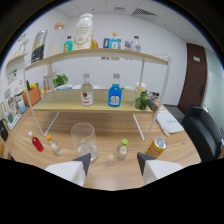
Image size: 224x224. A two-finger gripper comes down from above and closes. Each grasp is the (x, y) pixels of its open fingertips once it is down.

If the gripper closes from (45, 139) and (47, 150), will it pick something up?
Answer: No

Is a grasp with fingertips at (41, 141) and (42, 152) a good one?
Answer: No

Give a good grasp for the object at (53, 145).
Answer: [[47, 146], [57, 141]]

